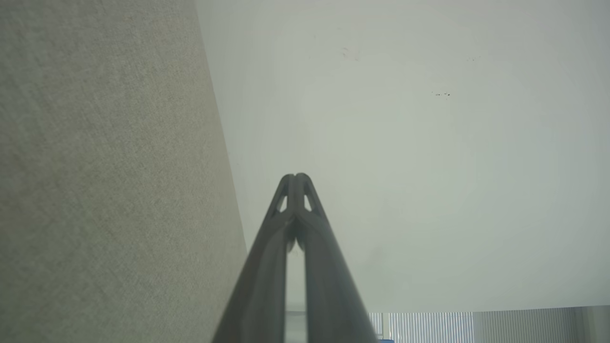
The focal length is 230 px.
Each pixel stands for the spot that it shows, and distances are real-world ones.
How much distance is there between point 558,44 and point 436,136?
0.326 meters

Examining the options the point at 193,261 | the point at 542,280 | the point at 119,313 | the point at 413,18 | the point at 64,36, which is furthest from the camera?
the point at 542,280

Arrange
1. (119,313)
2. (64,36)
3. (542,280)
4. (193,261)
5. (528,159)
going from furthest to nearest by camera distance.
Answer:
(542,280) → (528,159) → (193,261) → (119,313) → (64,36)

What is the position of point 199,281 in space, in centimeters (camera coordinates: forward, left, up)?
(30.7, 13.8, -15.7)

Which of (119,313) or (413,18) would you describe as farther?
(413,18)

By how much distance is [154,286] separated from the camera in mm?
217

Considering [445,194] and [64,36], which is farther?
[445,194]

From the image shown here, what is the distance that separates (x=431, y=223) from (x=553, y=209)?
375mm

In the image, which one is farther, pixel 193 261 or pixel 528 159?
pixel 528 159

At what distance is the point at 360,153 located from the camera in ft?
2.057

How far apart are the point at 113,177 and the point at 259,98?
45.1 cm

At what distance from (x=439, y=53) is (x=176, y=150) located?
22.73 inches

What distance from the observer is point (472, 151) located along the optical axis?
0.608m

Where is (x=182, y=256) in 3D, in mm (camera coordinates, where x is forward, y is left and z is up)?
(265, 139, -106)

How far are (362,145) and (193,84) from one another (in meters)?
0.444

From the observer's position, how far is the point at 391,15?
1.589ft

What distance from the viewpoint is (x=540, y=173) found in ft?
2.037

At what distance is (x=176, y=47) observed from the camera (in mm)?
253

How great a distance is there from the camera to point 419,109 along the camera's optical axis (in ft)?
1.890

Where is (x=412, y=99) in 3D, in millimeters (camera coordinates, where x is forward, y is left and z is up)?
(572, -269, 160)

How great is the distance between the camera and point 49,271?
0.126m

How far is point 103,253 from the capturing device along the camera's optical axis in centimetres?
16.2

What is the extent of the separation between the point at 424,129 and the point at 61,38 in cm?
64.9
